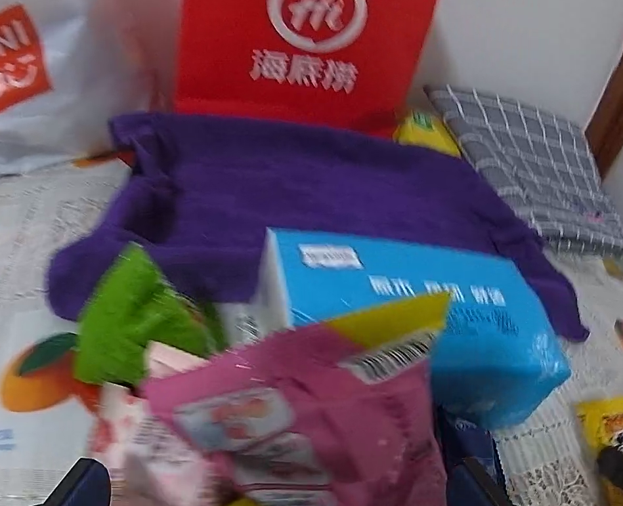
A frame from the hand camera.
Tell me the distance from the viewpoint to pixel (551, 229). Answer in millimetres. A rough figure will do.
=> approx. 383 mm
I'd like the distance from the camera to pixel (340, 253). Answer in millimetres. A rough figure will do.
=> approx. 186 mm
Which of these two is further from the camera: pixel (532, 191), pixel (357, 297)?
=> pixel (532, 191)
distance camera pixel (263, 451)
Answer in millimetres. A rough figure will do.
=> approx. 92 mm
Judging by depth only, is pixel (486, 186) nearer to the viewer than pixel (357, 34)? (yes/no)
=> no
